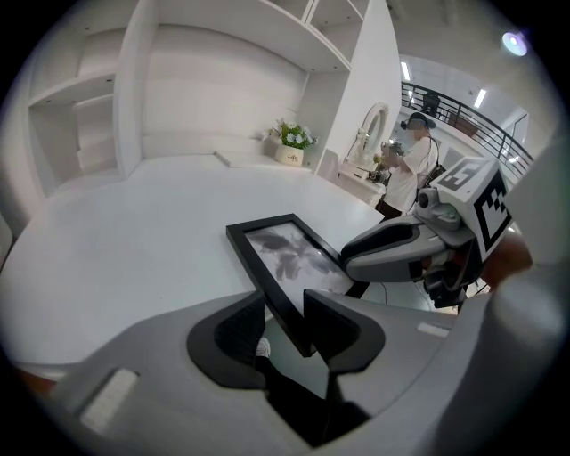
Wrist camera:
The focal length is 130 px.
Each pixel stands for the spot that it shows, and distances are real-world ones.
What's the as-the-crow-flies distance from the spot at pixel (359, 165) to the spot at pixel (349, 228)? A rough figure will do. 145 centimetres
What's the as-the-crow-flies distance from the spot at pixel (210, 167) to the spot at pixel (272, 143)? A rough figure will do. 40 centimetres
Say which is more distant from the camera: the spot at pixel (272, 254) or the spot at pixel (272, 143). the spot at pixel (272, 143)
Depth-wise, which is further back, the spot at pixel (359, 165) or the spot at pixel (210, 167)? the spot at pixel (359, 165)
